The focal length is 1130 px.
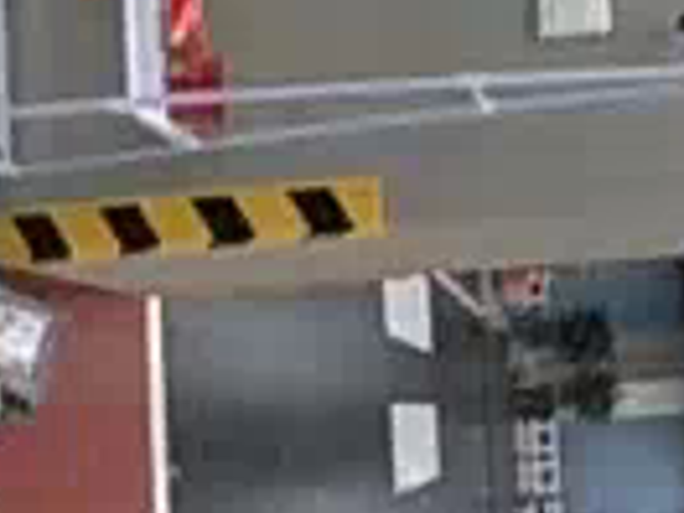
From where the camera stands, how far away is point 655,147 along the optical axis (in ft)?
6.378

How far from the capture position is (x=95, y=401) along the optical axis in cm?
268.7

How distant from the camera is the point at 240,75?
84.40 inches

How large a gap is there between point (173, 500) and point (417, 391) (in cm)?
461.3

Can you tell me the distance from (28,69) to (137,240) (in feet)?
1.333

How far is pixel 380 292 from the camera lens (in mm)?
6649

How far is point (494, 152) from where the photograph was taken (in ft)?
6.589

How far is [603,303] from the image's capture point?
1296.0 centimetres

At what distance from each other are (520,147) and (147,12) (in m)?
0.675

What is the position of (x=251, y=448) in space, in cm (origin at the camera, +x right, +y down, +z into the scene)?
(-31.8, 67.5, 388.8)

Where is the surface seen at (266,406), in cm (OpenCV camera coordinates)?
(-27.8, 56.0, 412.1)

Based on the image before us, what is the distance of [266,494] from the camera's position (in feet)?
13.190

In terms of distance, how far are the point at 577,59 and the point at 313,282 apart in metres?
0.949

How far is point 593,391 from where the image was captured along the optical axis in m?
12.827

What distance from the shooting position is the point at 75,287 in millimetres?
2662

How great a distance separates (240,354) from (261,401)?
26.6 cm

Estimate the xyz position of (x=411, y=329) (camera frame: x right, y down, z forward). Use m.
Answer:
(0.476, 0.509, 7.688)
